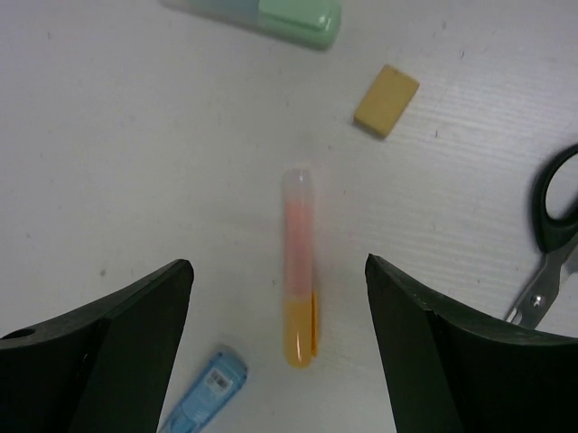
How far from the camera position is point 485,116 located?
0.193 m

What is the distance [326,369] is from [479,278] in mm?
107

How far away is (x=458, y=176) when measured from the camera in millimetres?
198

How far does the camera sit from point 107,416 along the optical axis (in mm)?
82

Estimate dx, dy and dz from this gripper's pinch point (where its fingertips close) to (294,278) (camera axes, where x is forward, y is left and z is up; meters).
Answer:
(0.069, -0.008, -0.017)

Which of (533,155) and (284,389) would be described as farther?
(284,389)

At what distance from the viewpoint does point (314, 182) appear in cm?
21.6

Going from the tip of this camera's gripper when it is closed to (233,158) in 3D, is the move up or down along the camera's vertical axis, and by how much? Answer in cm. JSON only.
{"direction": "up", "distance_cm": 5.8}

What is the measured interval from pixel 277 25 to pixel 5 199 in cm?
24.1

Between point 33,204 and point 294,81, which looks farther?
point 33,204

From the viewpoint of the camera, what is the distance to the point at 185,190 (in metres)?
0.236

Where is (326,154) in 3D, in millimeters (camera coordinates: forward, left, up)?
(213, -21, 38)

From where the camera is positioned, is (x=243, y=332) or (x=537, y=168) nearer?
(x=537, y=168)

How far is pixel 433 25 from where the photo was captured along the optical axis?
19.5 cm

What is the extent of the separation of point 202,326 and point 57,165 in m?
0.157

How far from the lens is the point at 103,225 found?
0.827ft

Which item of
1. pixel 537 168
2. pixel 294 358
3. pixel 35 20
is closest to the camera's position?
pixel 537 168

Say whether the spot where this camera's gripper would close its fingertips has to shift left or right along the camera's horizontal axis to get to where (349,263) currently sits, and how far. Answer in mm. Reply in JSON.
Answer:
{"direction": "right", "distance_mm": 41}

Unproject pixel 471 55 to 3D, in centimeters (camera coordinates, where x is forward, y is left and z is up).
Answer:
(19.2, -9.8, 8.9)

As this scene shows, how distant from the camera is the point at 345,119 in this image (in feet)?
0.686

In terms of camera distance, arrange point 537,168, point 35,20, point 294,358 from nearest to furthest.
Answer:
point 537,168
point 294,358
point 35,20

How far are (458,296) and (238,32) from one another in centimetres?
20.6

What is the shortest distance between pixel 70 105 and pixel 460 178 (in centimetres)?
26.2

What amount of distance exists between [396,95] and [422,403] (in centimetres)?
15.6

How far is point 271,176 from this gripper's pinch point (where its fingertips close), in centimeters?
8.6

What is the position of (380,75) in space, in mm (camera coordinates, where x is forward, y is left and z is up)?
(193, -49, 78)

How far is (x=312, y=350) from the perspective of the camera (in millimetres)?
218
